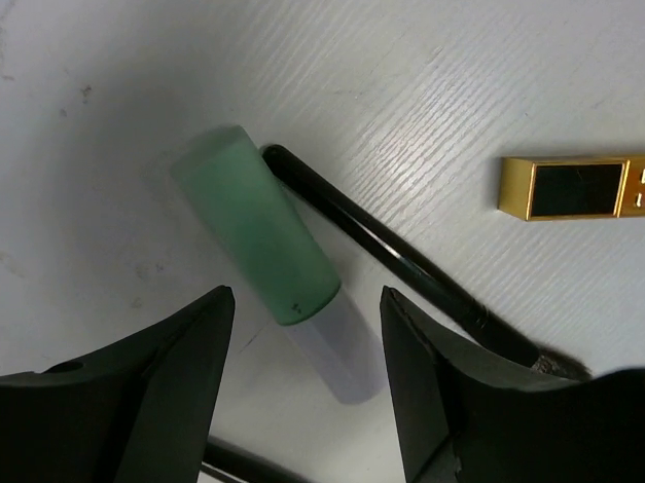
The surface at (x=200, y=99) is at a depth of 15.2cm.
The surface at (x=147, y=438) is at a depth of 7.6cm.
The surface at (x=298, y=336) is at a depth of 15.6cm.
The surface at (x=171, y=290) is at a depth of 17.3cm.
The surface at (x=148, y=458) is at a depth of 7.7cm.
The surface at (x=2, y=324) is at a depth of 17.2cm.
